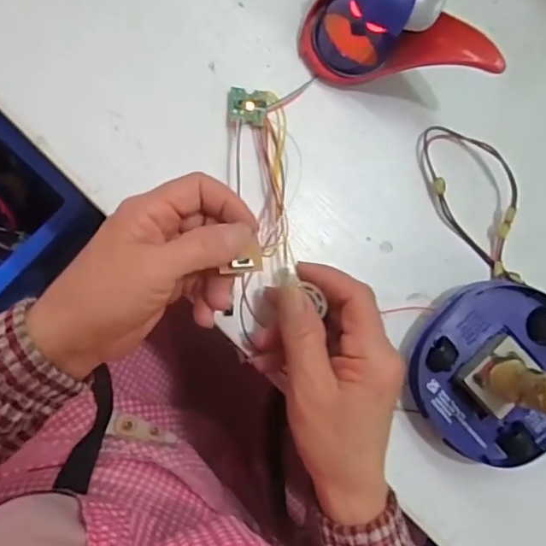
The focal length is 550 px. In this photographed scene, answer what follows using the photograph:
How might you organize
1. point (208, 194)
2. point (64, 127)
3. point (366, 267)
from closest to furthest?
point (208, 194)
point (64, 127)
point (366, 267)

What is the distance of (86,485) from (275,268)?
0.20 meters

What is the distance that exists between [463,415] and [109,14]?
13.58 inches

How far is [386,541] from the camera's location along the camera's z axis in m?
0.31

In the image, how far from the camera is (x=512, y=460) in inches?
14.15

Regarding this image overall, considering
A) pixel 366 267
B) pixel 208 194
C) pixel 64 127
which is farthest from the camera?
pixel 366 267

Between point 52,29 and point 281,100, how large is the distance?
0.514ft

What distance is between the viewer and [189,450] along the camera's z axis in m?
0.46

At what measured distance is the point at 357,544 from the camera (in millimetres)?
302

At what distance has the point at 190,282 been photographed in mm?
321

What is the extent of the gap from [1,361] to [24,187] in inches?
12.55

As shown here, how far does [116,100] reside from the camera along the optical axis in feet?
1.13

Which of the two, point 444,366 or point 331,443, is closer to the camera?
point 331,443

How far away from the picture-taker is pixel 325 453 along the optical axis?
0.973ft

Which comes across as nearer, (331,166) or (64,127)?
(64,127)

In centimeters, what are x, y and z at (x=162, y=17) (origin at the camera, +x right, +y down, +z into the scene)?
(-7.3, -17.0, 34.8)

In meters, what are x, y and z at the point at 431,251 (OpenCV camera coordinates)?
(0.105, -0.015, 0.376)

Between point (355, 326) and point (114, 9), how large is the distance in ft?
0.84

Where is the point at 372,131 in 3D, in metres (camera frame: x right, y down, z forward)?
(0.068, -0.098, 0.375)

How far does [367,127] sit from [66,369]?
247 mm

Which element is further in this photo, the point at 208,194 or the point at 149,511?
the point at 149,511

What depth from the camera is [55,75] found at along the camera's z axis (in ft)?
1.10

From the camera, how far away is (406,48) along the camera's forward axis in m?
0.34
